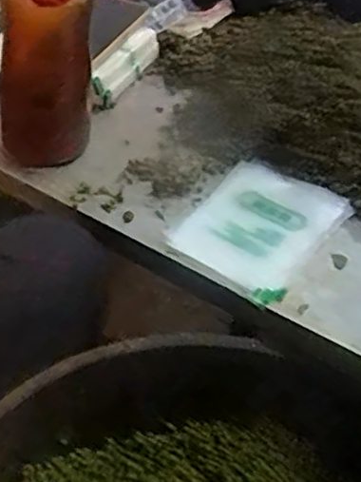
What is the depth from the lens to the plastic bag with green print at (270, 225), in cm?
60.6
